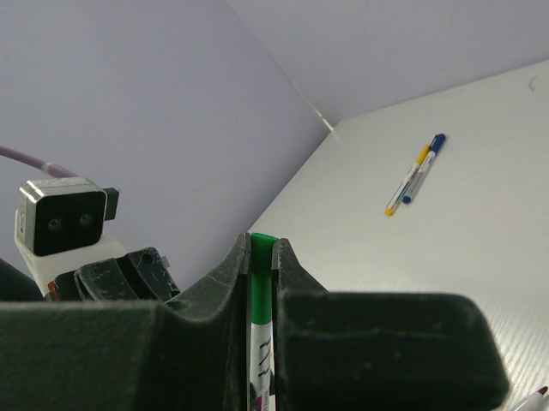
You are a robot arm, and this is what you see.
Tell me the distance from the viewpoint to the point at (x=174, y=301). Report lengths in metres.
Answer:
0.080 metres
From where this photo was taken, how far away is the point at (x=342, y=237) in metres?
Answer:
0.515 metres
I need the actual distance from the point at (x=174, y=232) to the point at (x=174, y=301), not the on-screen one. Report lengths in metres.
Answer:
0.718 metres
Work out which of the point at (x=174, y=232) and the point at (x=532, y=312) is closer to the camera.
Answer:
the point at (x=532, y=312)
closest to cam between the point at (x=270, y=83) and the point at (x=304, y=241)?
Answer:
the point at (x=304, y=241)
